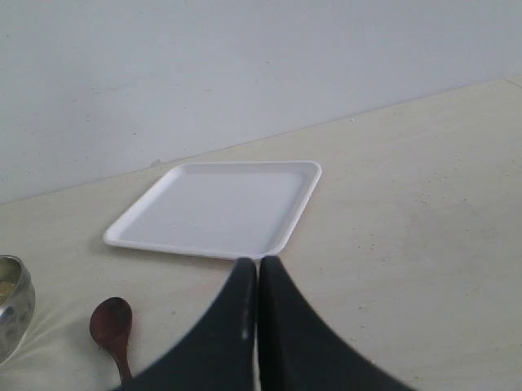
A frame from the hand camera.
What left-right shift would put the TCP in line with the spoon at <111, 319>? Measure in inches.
left: 6
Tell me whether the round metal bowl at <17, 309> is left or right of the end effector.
left
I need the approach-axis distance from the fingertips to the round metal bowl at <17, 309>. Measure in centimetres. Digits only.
23
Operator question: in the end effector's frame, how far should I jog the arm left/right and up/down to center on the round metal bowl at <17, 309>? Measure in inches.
left: 9, down: 7
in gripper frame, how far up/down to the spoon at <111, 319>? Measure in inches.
down: 8
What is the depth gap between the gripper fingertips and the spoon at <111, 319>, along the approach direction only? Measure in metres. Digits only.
0.22
